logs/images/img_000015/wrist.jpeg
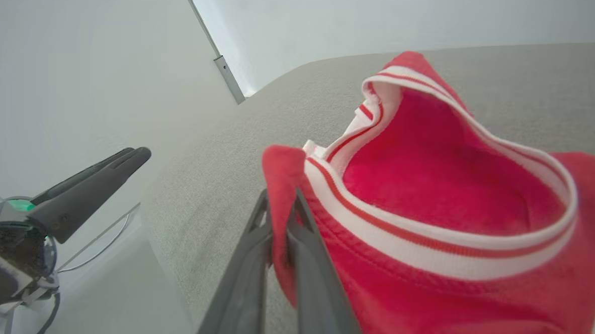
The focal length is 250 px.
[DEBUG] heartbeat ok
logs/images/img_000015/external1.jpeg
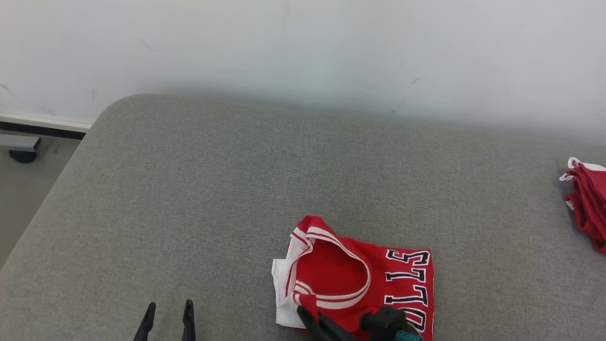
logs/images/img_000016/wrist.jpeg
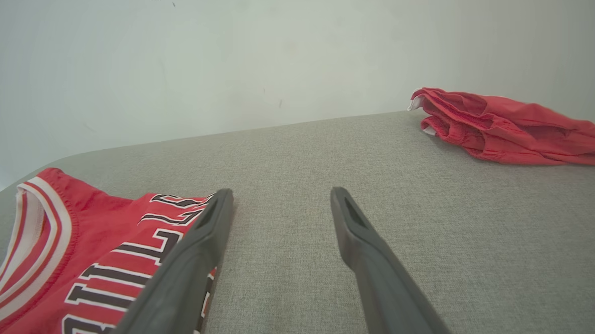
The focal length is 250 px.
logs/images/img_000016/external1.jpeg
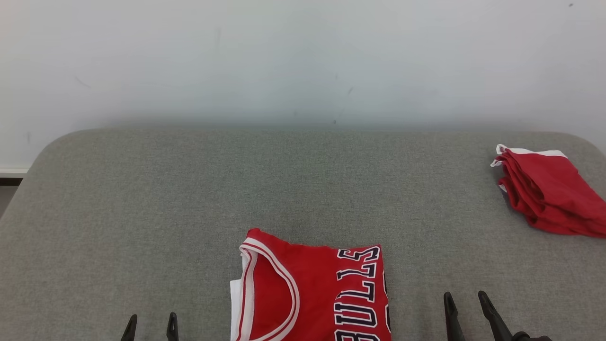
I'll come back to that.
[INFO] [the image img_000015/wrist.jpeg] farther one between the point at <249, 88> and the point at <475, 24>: The point at <249, 88>
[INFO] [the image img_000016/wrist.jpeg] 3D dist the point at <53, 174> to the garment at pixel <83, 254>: 10.5 cm
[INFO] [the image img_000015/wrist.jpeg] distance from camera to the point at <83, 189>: 15.7 cm
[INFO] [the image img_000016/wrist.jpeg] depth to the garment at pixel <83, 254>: 18.7 cm
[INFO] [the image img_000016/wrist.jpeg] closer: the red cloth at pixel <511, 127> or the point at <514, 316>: The point at <514, 316>
